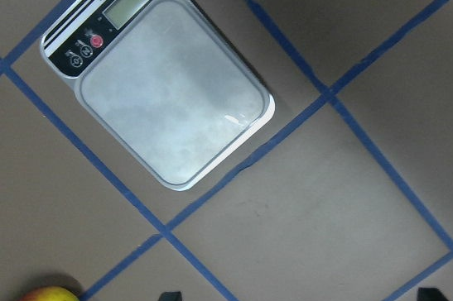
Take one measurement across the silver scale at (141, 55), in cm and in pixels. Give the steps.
Real span ≈ 14.4 cm
Edges: (98, 121), (211, 24)
Apparent span = √((211 − 98)² + (121 − 24)²) = 149 px
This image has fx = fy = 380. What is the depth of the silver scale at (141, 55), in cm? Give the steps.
Depth = focal length × real span ÷ apparent span = 380 × 14.4 ÷ 149 = 36.7 cm
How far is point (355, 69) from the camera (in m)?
0.400
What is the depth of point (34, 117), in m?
0.409
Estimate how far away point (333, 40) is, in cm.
39.4
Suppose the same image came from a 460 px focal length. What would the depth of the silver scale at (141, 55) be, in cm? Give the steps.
Depth = focal length × real span ÷ apparent span = 460 × 14.4 ÷ 149 = 44.5 cm
